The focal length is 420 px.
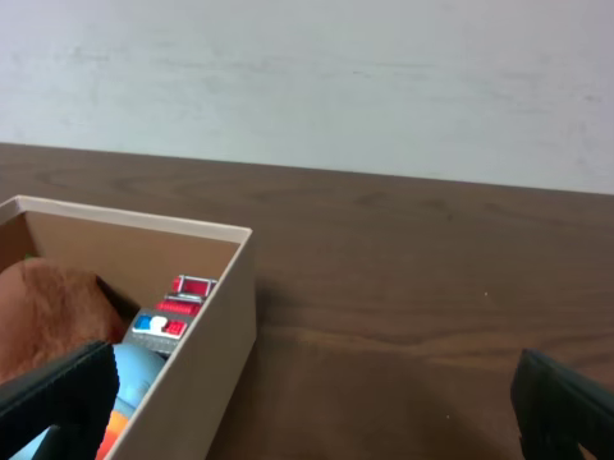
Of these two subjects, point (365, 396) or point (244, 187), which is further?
point (244, 187)

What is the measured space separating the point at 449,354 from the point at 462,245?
6.46 inches

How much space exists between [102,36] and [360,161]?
38.9cm

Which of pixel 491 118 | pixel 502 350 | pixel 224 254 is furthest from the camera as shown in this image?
pixel 491 118

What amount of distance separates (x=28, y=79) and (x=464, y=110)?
0.622 metres

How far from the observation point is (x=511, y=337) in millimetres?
337

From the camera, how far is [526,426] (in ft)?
0.289

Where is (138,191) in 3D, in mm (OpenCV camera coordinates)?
(-217, -50, 534)

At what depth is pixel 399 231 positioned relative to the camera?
470mm

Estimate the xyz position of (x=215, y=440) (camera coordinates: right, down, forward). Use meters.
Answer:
(-0.056, 0.130, 0.256)

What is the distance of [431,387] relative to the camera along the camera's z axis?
29.4 cm

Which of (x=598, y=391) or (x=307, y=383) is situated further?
(x=307, y=383)

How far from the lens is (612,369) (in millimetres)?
312

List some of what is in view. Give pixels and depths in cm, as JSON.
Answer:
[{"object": "pale wall", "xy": [415, 77], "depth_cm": 52.0}, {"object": "plush", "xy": [37, 325], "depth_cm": 22.9}, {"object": "container", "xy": [211, 334], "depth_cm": 22.0}]

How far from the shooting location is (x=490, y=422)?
10.71 inches

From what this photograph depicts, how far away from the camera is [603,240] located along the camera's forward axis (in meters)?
0.468

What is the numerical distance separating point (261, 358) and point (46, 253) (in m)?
0.183

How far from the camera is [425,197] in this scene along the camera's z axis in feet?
1.784
